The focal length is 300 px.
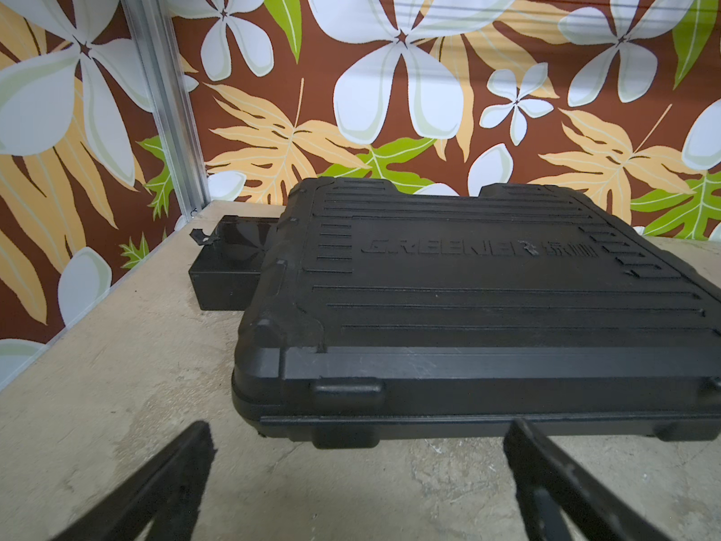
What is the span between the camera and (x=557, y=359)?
17.4 centimetres

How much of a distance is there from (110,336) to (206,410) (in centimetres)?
12.5

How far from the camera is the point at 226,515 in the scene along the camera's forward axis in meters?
0.17

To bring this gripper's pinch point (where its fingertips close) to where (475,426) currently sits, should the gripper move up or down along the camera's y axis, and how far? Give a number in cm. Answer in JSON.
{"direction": "down", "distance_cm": 4.0}

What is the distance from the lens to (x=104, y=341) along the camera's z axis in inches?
10.41

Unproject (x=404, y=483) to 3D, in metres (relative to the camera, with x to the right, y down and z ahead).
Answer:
(0.028, 0.124, 0.189)

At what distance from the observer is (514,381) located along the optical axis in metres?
0.17

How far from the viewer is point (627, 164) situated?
45.1 centimetres

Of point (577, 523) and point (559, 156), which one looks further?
point (559, 156)

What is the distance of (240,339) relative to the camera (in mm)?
179

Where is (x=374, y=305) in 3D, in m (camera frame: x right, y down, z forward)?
(0.009, 0.021, 0.198)

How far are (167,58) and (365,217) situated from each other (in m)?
0.36

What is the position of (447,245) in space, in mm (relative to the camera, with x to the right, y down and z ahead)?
(76, -21, 263)

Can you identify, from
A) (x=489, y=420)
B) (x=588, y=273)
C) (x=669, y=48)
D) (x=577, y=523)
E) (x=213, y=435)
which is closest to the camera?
(x=577, y=523)

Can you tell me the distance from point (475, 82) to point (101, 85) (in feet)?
1.51

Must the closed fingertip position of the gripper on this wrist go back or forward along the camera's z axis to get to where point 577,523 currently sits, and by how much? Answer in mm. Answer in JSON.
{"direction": "back", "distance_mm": 30}

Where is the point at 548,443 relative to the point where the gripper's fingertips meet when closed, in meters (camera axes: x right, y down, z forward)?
(0.049, -0.006, -0.015)

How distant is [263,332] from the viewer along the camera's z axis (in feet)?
0.58

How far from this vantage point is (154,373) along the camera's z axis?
0.24 metres

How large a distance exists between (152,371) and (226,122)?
367mm

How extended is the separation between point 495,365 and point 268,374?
12.5cm

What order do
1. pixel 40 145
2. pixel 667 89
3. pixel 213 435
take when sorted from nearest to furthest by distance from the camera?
pixel 213 435, pixel 40 145, pixel 667 89

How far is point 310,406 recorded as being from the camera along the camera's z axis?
0.558ft

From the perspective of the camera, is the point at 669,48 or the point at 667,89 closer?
the point at 669,48

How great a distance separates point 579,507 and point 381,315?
0.430 ft

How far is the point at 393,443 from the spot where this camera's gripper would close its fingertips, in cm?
12.9
